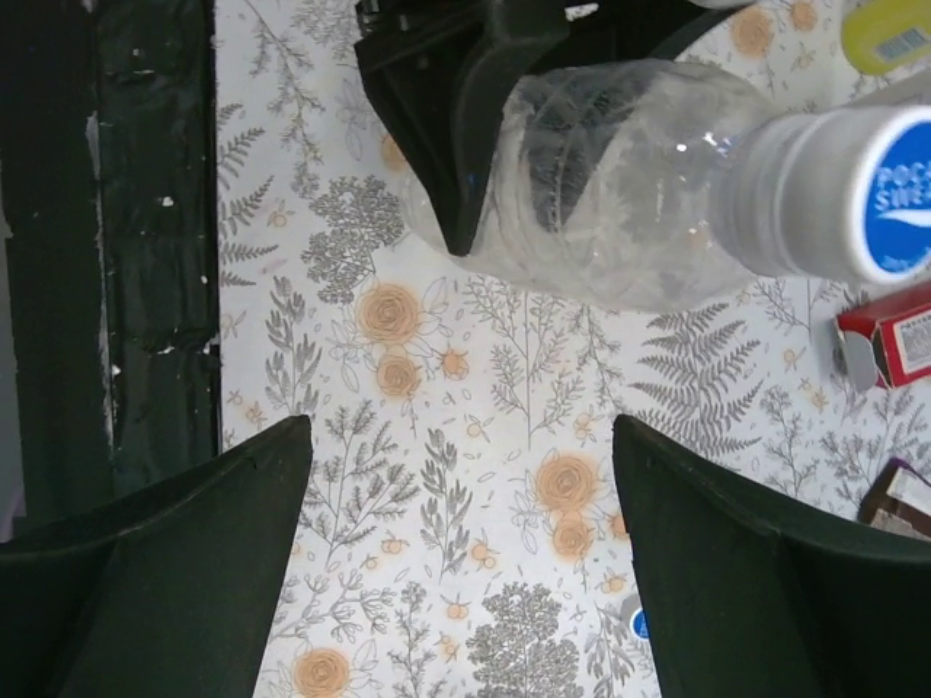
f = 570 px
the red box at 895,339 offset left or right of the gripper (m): 0.29 to the right
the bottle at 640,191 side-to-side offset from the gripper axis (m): 0.04 to the right
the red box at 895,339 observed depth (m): 0.38
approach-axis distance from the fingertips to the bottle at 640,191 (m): 0.03
